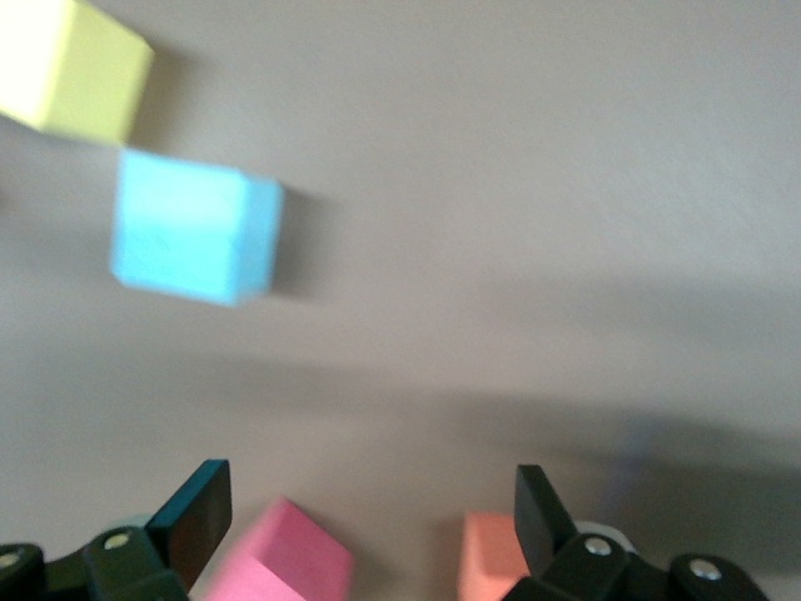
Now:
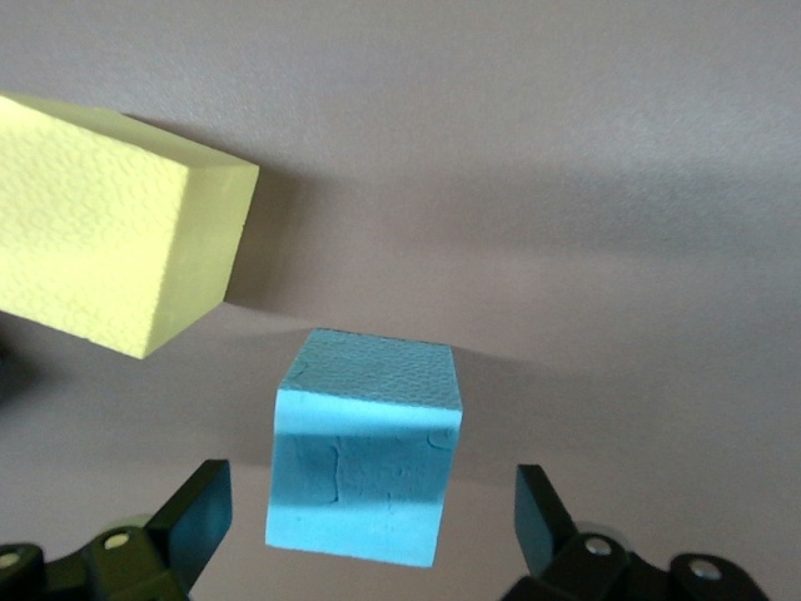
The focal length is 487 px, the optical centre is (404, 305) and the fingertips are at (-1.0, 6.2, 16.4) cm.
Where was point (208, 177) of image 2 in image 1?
[97, 23]
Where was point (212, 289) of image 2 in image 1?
[100, 124]
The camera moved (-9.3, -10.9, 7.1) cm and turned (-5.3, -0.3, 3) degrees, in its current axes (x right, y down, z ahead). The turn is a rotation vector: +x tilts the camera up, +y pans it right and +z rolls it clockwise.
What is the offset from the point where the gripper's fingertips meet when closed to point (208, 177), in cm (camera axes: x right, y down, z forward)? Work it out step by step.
Match in image 1: (97, 23)
Lens distortion: small
With the camera's turn undone = (97, 23) rotated by (5.3, 0.3, -3) degrees = (66, -22)
Shift in y = -22 - 177 = -199 px
Pixels from centre = -22 - 305 = -327 px
Depth = (focal length * move down - pixels from centre * move ahead) / shift = (487 * (-10.9) - (-327) * 7.1) / (-199) = (-5308.3 - (-2321.7)) / (-199) = -2986.6 / (-199) = 15.0 cm
Right of the camera = (x - centre x) * depth / focal length = (208 - 404) * 15.0 / 487 = -6.0 cm
Down from the camera = (y - centre y) * depth / focal length = (177 - 305) * 15.0 / 487 = -3.9 cm
Offset = (right, down, depth) - fingertips = (-6.0, -3.9, 15.0) - (-1.0, 6.2, 16.4) = (-5.0, -10.1, -1.4) cm
Between the fingers? no
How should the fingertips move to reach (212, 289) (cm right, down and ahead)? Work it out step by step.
Match in image 1: (100, 124)
Lens distortion: small
With the camera's turn undone = (100, 124) rotated by (5.3, 0.3, -3) degrees = (81, 88)
Shift in y = 88 - 289 = -201 px
Pixels from centre = 88 - 305 = -217 px
Depth = (focal length * move down - pixels from centre * move ahead) / shift = (487 * (-10.9) - (-217) * 7.1) / (-201) = (-5308.3 - (-1540.7)) / (-201) = -3767.6 / (-201) = 18.7 cm
Right of the camera = (x - centre x) * depth / focal length = (212 - 404) * 18.7 / 487 = -7.4 cm
Down from the camera = (y - centre y) * depth / focal length = (289 - 305) * 18.7 / 487 = -0.6 cm
Offset = (right, down, depth) - fingertips = (-7.4, -0.6, 18.7) - (-1.0, 6.2, 16.4) = (-6.4, -6.8, 2.3) cm
Between the fingers? no
